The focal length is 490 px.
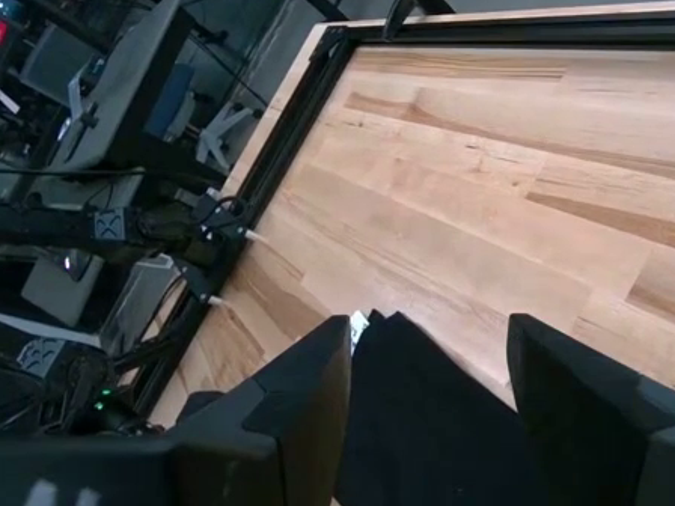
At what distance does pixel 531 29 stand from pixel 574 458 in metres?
0.47

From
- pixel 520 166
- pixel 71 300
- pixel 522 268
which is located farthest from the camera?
pixel 71 300

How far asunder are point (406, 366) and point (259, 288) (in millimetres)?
304

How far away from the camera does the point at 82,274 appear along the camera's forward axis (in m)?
1.13

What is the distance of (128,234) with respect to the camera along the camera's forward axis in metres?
0.62

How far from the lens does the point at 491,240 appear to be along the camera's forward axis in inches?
15.76

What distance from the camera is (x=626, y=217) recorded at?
0.32m

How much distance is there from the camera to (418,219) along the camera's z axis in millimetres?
482

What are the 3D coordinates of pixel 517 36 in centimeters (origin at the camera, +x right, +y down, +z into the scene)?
(17.5, -21.0, 45.9)

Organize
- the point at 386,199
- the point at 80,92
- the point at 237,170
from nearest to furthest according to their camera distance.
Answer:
the point at 386,199 → the point at 237,170 → the point at 80,92

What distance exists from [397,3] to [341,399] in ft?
2.03

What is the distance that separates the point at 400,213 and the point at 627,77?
0.777 ft

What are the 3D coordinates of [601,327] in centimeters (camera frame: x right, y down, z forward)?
(17.3, 4.9, 30.4)

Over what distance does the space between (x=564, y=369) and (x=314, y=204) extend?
1.894 ft

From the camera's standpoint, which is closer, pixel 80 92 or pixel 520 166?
pixel 520 166

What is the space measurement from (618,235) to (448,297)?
144 millimetres

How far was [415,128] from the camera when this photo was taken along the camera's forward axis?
1.776 feet

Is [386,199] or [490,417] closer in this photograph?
[490,417]

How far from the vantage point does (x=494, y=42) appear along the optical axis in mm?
493

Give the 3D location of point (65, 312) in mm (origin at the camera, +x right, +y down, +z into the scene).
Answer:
(-593, 131, 1141)

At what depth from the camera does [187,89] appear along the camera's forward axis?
353.0 cm

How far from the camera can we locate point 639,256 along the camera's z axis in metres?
0.30

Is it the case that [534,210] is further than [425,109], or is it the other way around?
[425,109]
